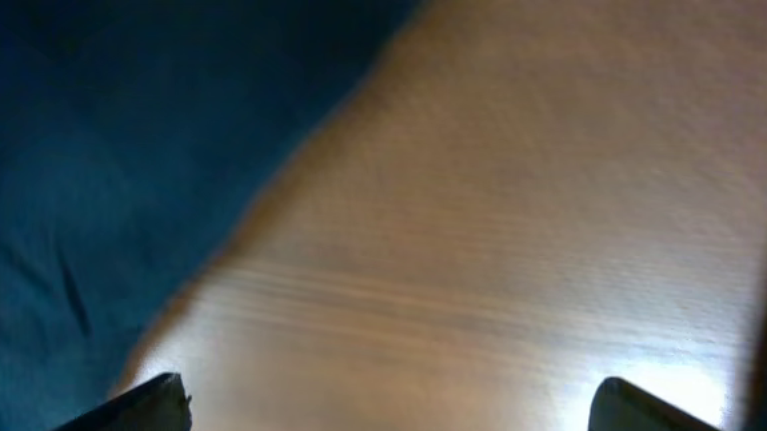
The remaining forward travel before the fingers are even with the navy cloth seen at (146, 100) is 15.3 centimeters.
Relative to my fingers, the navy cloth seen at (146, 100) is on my left.
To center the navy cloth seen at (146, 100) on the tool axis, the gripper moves 12.4 centimeters left and 4.4 centimeters up.
